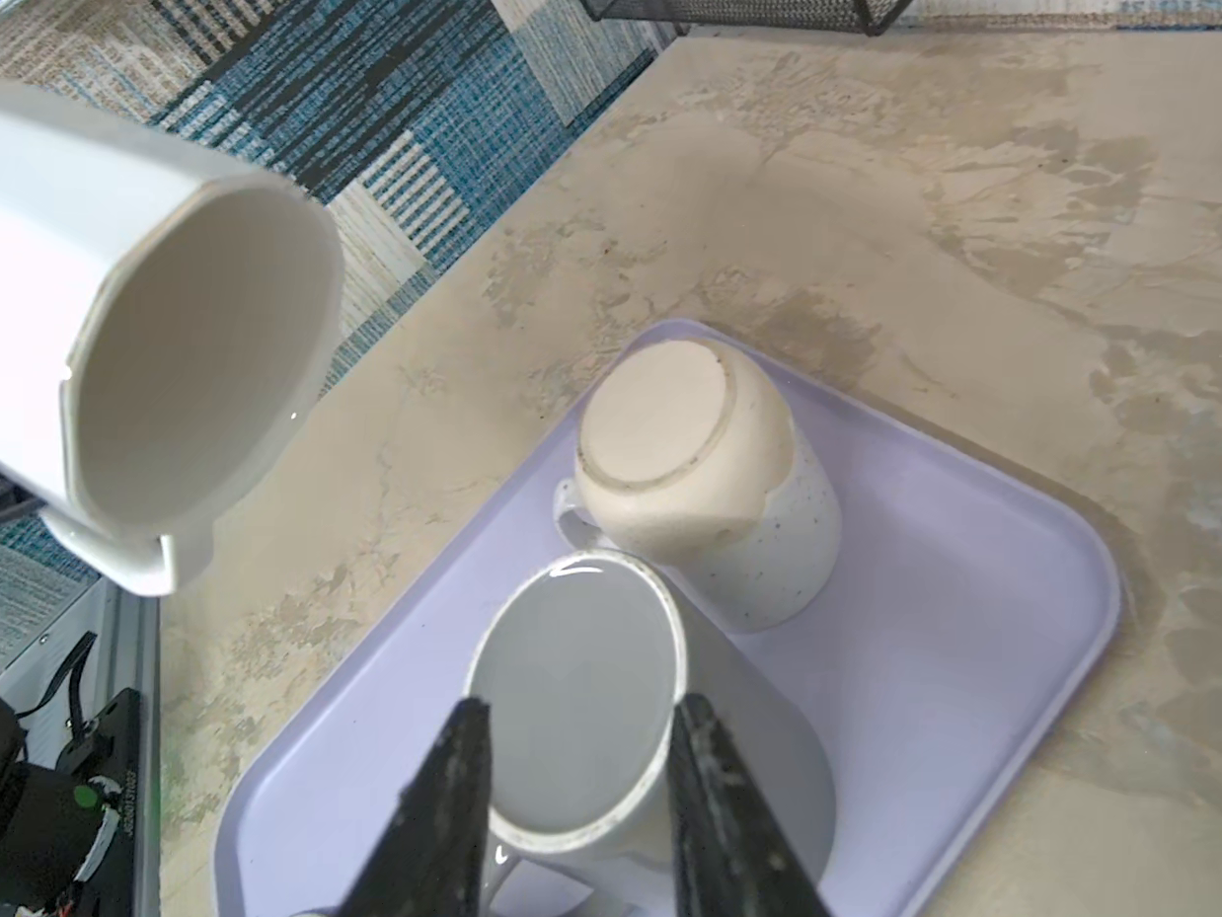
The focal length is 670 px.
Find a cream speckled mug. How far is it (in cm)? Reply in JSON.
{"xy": [702, 473], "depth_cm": 22.7}
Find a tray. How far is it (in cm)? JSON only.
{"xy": [976, 596], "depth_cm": 24.7}
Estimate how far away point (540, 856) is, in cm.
16.3
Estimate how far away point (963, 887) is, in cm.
20.4
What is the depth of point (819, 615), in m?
0.271
